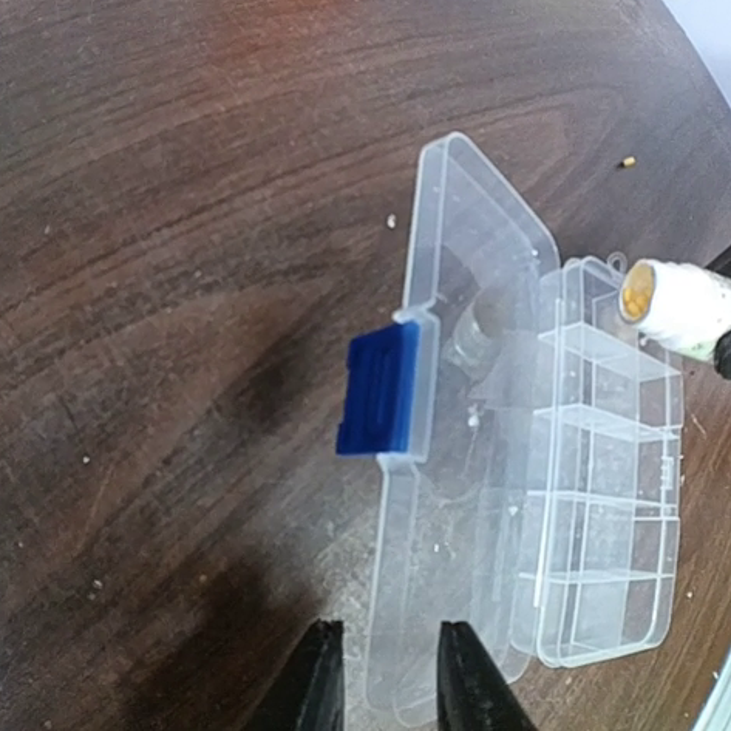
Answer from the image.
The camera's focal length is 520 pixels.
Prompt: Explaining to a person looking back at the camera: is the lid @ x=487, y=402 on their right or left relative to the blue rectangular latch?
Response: left

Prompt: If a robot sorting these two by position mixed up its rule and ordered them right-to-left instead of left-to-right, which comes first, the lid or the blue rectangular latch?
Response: the lid

